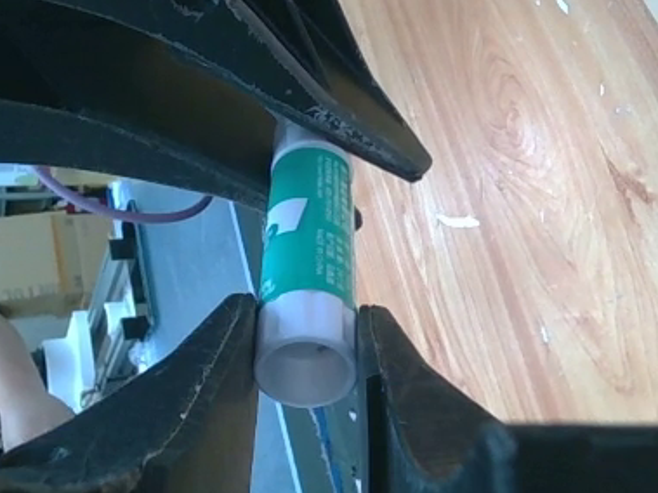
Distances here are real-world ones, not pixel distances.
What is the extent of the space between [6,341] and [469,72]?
2.969ft

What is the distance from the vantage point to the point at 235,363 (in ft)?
0.374

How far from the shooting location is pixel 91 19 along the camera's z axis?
0.167m

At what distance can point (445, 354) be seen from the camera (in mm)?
354

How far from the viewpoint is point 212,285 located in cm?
66.5

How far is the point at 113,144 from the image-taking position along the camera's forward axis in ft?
0.533

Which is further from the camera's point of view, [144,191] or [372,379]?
[144,191]

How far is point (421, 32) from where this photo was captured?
1.161ft

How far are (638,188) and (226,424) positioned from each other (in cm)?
18.8

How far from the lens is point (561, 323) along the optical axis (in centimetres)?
28.3

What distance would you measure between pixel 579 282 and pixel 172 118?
0.169 m

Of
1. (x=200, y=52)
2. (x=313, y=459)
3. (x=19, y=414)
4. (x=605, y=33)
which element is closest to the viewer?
(x=200, y=52)

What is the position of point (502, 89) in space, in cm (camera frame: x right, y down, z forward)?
(7.2, -6.5, 30.5)

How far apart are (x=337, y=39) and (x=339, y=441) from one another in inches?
12.62

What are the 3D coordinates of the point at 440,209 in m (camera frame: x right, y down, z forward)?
(0.052, -0.018, 0.350)

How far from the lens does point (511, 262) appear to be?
307 millimetres

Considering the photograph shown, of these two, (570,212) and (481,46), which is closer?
(570,212)

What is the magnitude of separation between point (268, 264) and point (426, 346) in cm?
23.7

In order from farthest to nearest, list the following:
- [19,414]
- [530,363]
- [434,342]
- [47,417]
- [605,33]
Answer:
[47,417] > [19,414] > [434,342] > [530,363] > [605,33]

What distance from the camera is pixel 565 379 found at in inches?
11.14

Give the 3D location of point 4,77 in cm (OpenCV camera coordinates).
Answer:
(-6.3, -3.3, 14.4)

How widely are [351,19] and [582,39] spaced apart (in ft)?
0.583
